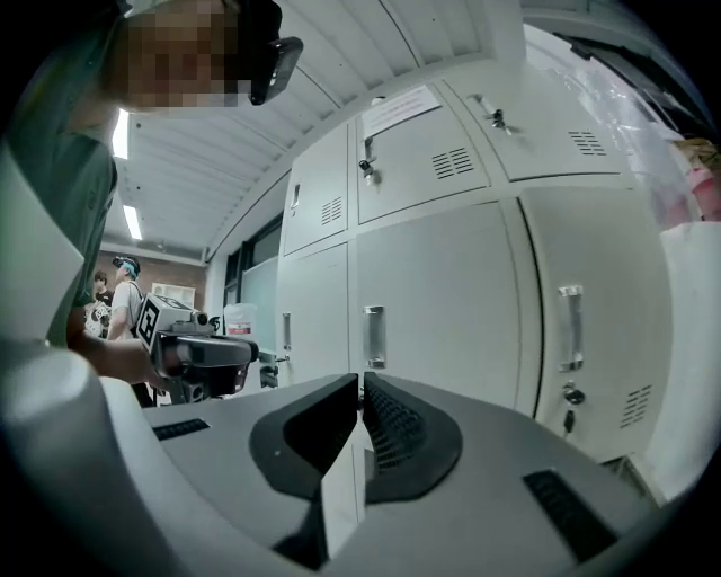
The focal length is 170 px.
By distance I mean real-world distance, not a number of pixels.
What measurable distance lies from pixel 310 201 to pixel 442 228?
1.251 ft

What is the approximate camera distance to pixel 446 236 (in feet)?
0.79

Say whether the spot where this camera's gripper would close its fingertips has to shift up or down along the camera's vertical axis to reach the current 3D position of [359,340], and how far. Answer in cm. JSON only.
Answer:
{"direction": "down", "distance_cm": 4.2}

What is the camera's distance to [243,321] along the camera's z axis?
4.344 ft

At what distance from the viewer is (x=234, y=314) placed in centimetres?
129.2

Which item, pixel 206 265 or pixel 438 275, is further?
pixel 206 265

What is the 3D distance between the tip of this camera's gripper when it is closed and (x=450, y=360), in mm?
186

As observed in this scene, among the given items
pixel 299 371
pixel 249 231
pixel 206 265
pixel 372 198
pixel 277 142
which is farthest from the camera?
pixel 206 265

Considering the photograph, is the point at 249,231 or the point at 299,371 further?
the point at 249,231

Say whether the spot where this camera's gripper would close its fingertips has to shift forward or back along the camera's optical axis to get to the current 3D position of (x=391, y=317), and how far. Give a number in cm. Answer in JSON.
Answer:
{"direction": "forward", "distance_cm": 17.3}

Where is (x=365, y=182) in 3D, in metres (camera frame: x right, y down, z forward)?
(0.014, -0.244, 0.347)

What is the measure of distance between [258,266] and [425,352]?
2617 mm

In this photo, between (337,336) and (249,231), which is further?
(249,231)

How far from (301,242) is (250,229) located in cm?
265.5

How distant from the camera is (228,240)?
2666 mm

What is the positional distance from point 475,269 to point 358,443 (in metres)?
0.40

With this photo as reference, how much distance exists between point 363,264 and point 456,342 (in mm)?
209

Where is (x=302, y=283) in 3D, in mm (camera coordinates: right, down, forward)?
(-146, -17, 428)

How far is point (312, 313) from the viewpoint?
39.4 centimetres

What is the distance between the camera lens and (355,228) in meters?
0.35

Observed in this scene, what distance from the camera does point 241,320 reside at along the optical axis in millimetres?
1310

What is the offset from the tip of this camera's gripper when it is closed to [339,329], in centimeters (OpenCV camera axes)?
(-3.3, 2.8, 23.5)

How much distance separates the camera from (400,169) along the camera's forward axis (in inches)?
11.80

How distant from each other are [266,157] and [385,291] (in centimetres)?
212.8

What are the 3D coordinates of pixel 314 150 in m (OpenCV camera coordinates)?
(-0.157, -0.496, 0.497)

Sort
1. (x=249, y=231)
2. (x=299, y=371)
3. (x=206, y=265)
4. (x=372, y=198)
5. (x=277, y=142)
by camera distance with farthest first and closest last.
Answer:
(x=206, y=265) > (x=249, y=231) > (x=277, y=142) > (x=299, y=371) > (x=372, y=198)

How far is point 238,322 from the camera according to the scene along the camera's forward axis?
50.81 inches
